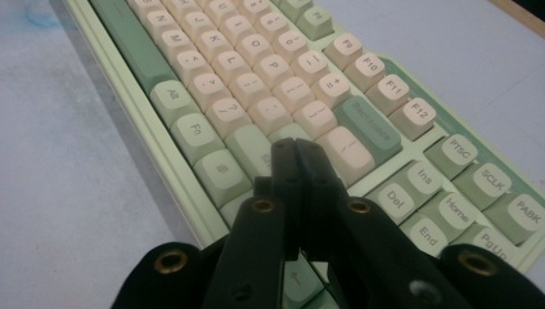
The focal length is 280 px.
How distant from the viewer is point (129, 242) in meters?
0.125

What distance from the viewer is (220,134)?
0.434ft

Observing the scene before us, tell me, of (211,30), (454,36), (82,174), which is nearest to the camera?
(82,174)

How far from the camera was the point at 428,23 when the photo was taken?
26.6cm

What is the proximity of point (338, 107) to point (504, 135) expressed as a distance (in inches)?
5.95

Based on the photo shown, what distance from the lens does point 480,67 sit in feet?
0.801

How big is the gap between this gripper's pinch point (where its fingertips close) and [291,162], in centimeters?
2.5

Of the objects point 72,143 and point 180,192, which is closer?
point 180,192

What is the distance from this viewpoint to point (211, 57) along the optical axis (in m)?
0.154

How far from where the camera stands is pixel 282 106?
5.56 inches

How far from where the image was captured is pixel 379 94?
0.493 ft

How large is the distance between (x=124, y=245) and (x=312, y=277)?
0.084m

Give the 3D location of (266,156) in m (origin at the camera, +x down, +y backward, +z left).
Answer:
(0.001, -0.126, 0.002)

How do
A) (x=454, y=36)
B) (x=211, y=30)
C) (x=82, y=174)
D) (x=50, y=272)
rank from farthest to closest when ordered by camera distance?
(x=454, y=36), (x=211, y=30), (x=82, y=174), (x=50, y=272)

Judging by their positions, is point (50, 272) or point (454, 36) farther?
point (454, 36)

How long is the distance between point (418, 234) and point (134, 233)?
0.125 m

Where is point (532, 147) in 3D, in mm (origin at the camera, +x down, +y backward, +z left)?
(-5, -205, -192)

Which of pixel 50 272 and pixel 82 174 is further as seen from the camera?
pixel 82 174

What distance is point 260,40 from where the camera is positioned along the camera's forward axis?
0.530 feet

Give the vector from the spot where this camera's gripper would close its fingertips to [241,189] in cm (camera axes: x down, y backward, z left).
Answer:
(0.8, -0.5, 2.2)

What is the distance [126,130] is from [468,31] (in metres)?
0.316

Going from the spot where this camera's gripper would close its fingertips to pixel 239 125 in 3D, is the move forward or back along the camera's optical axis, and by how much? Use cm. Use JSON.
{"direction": "forward", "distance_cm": 2.1}

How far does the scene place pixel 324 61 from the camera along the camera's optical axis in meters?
0.156

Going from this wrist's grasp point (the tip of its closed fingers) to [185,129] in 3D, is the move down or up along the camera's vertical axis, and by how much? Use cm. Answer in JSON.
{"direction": "up", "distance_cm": 1.8}

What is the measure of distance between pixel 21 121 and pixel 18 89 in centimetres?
2.3

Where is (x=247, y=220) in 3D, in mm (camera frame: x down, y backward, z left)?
(16, -67, 6)

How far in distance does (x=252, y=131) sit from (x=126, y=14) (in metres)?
0.106
